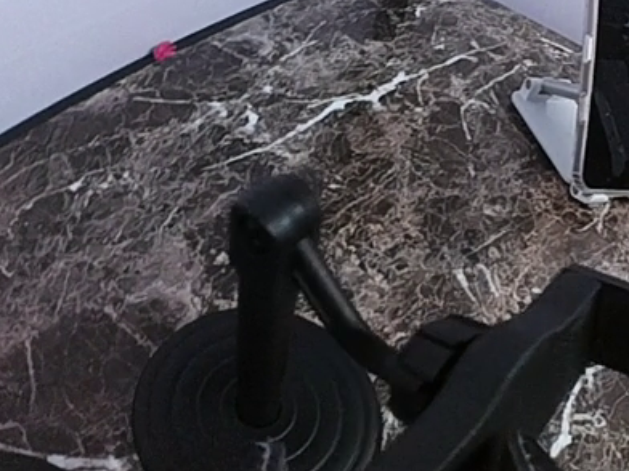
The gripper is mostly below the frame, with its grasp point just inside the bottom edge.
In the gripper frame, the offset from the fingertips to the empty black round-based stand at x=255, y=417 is 54 mm left, 84 mm down and 82 mm forward.
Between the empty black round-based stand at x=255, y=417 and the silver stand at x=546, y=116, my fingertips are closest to the empty black round-based stand.
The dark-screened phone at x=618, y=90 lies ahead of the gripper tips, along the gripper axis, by 292 mm.
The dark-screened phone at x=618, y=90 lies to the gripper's right.
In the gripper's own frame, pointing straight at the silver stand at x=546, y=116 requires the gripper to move down.
